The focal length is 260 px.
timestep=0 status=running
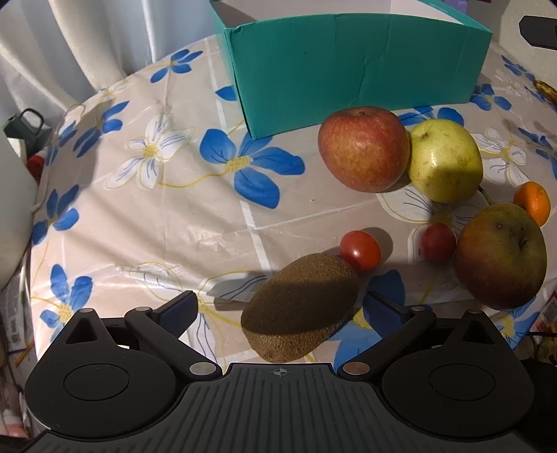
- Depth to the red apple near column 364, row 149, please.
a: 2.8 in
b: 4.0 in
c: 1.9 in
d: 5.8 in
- d
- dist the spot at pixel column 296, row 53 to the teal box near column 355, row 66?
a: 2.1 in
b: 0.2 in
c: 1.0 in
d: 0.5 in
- a
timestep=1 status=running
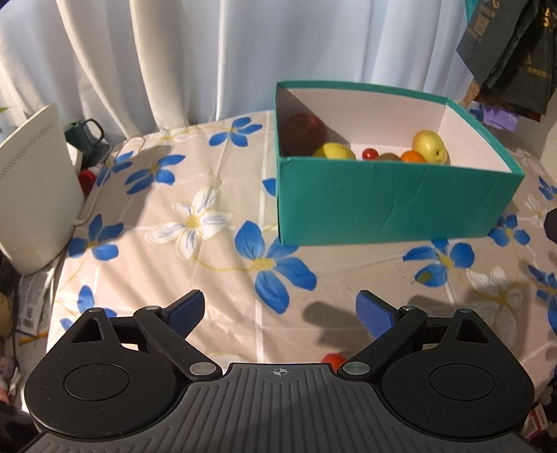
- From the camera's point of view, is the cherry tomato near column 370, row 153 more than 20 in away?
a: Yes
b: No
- b
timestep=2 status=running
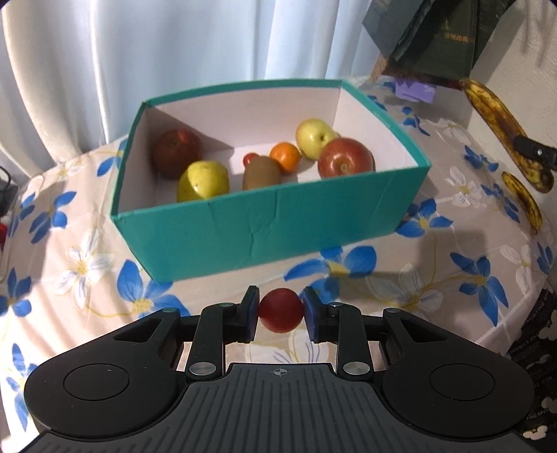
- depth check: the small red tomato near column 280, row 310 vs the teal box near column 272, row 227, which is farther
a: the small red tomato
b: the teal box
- b
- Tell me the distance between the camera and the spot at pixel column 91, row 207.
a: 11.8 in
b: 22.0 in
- a
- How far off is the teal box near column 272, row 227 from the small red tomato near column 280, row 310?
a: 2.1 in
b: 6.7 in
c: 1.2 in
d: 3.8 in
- d
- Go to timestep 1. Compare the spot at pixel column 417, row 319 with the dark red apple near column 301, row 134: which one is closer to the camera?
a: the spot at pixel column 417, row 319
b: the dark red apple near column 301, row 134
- a
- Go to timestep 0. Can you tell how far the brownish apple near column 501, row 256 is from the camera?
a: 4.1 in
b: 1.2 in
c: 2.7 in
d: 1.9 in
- a
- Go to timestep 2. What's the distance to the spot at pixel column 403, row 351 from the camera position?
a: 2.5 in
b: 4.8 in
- a
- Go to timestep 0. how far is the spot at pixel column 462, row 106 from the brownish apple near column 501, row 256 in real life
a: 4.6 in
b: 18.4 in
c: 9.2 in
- c
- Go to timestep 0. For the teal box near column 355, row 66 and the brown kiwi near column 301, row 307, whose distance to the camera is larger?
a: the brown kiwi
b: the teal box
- b
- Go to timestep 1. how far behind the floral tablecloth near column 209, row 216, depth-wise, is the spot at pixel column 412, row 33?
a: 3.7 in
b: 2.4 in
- a
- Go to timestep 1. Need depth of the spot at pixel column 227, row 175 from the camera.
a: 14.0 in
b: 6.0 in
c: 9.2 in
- a
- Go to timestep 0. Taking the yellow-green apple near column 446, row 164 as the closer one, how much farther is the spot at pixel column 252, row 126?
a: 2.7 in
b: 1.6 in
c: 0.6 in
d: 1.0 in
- a
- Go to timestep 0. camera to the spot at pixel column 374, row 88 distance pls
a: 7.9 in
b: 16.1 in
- a
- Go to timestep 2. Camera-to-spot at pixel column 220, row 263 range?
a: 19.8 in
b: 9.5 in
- b
